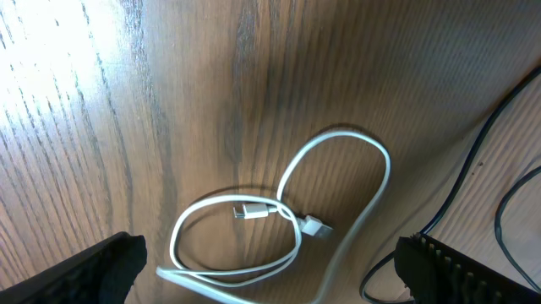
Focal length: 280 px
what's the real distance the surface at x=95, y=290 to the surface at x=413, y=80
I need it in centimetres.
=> 19.0 centimeters.
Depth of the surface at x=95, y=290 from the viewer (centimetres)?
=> 7.7 centimeters.
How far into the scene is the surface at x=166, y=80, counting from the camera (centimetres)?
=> 14.3 centimeters.
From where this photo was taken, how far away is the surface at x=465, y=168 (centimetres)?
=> 22.7 centimeters.
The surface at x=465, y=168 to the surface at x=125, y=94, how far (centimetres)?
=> 25.6 centimeters.
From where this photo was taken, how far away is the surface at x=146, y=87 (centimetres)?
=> 14.2 centimeters.
